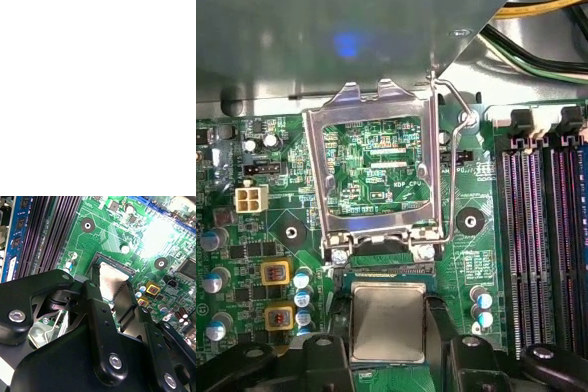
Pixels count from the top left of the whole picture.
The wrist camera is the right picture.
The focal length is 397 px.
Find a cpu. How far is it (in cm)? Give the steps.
Position in the image: (389, 320)
Edge pixels: (387, 363), (388, 282)
Size in pixels = √((388 − 387)² + (363 − 282)²) = 81 px
Actual size ≈ 3.3 cm
Distance = focal length × actual size / size in pixels = 397 × 3.3 / 81 = 16.2 cm
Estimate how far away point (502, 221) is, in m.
0.17
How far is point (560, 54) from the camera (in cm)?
18.0
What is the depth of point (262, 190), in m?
0.16
